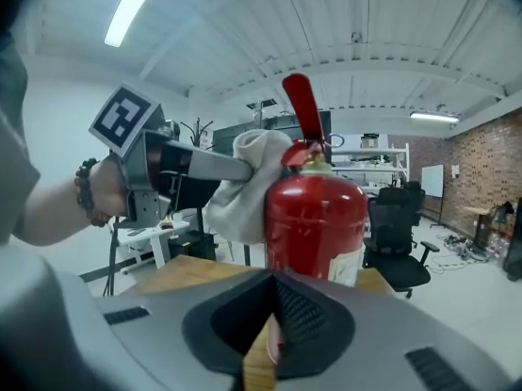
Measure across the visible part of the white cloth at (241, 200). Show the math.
Actual span ≈ 14.3 cm
Opposite edges: (231, 239), (262, 130)
Apparent span = sqrt((262 - 231)^2 + (239 - 130)^2) = 113 px
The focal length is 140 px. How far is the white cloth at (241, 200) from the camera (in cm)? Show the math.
Distance = focal length * actual span / apparent span = 140 * 14.3 / 113 = 17.7 cm
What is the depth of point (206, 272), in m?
0.545
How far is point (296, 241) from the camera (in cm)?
13.0
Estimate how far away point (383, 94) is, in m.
2.095
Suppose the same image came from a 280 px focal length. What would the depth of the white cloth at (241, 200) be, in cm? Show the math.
Distance = focal length * actual span / apparent span = 280 * 14.3 / 113 = 35.4 cm
